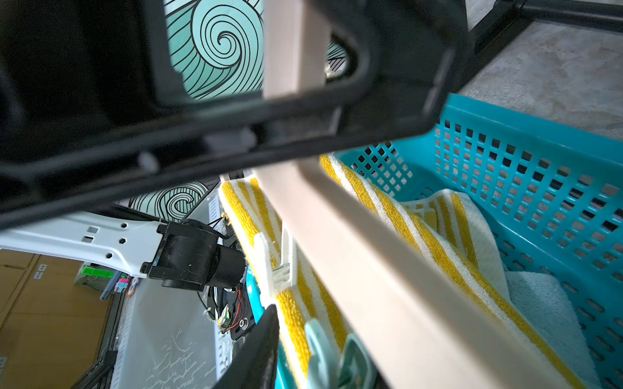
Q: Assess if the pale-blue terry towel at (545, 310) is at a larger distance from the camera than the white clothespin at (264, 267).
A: Yes
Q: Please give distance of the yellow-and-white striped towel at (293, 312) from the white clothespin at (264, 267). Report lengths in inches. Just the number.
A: 1.0
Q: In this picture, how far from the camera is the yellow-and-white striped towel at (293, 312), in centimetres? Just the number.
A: 11.1
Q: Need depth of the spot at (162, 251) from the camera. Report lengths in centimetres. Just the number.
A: 28.8
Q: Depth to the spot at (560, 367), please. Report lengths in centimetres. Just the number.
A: 12.2
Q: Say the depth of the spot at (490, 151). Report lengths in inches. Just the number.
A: 7.1
